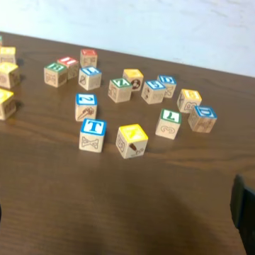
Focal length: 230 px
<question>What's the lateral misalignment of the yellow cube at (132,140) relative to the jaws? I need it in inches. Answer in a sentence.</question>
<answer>To be in line with the yellow cube at (132,140), the fingertips should slide 0.9 in right.</answer>
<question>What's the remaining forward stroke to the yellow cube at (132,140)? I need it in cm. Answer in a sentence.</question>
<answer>The remaining forward travel before the fingers are even with the yellow cube at (132,140) is 17.6 cm.</answer>
